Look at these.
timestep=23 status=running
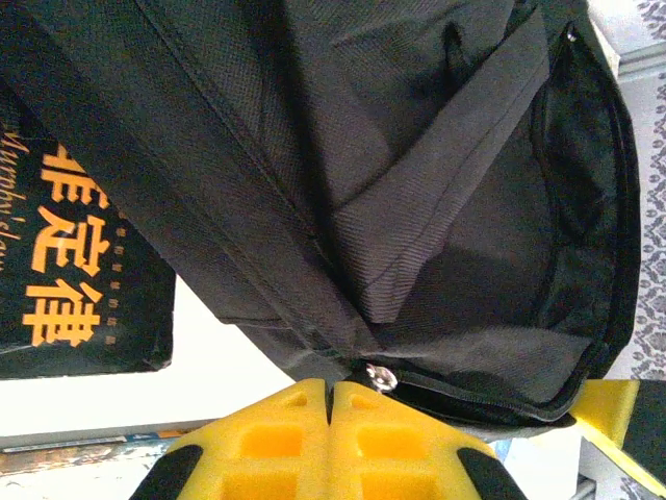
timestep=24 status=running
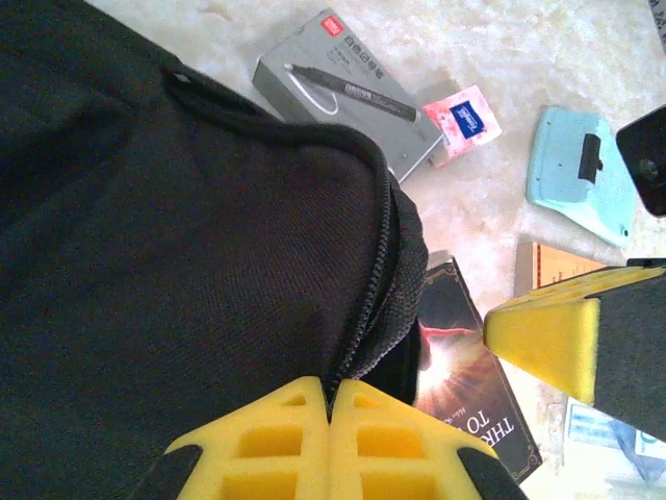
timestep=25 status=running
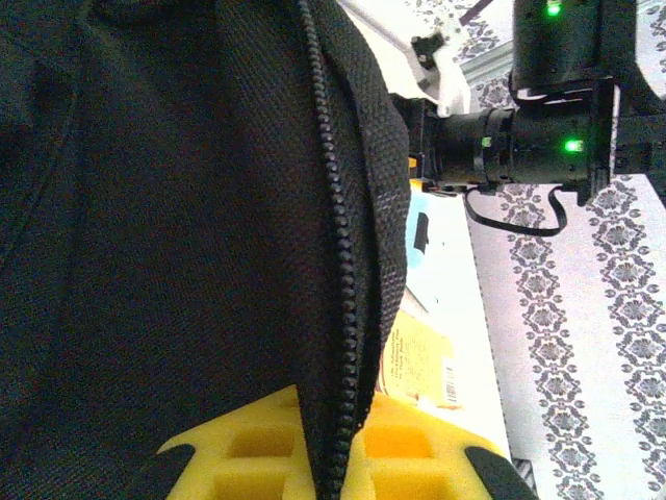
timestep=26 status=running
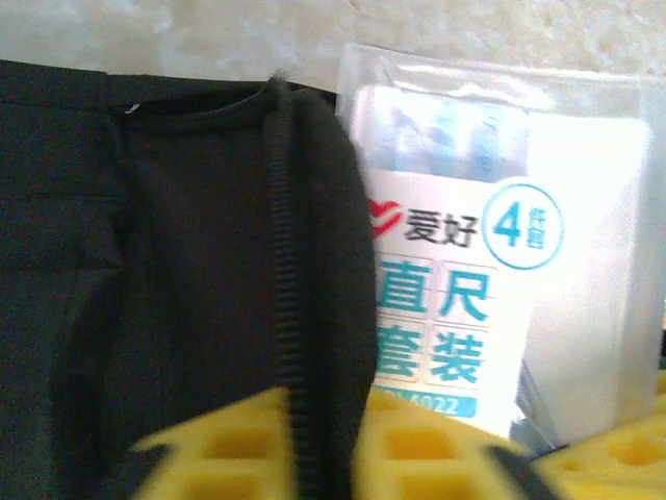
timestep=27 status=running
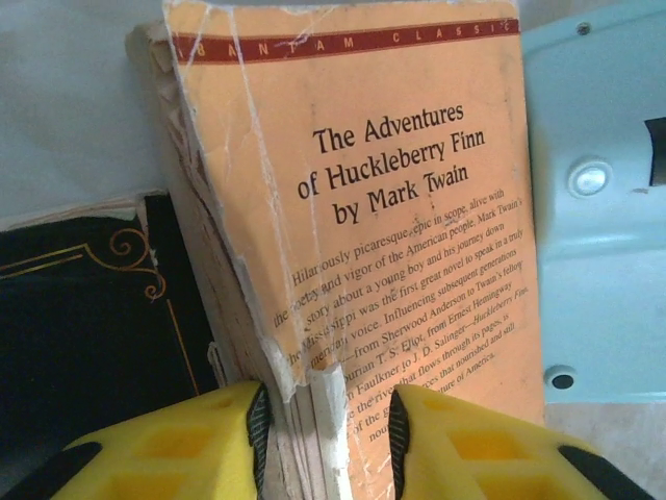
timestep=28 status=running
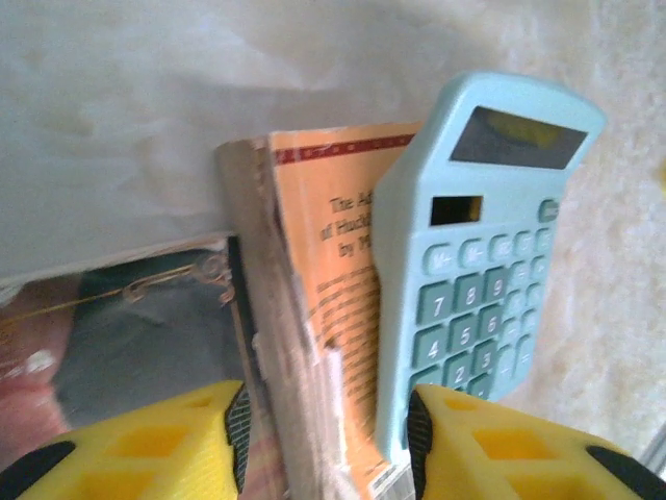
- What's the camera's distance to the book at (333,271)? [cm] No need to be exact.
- Roughly 15 cm
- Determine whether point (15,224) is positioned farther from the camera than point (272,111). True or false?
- False
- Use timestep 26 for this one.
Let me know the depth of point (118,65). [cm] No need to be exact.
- Roughly 27 cm
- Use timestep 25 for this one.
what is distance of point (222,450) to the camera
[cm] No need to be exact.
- Roughly 6 cm
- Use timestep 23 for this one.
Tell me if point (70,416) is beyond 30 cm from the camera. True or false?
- False
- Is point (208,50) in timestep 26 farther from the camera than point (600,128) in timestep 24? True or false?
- False
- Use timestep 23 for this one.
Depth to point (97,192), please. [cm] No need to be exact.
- Roughly 18 cm
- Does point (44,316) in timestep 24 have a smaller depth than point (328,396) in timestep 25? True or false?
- False
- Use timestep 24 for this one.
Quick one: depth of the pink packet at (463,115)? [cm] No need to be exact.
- Roughly 38 cm
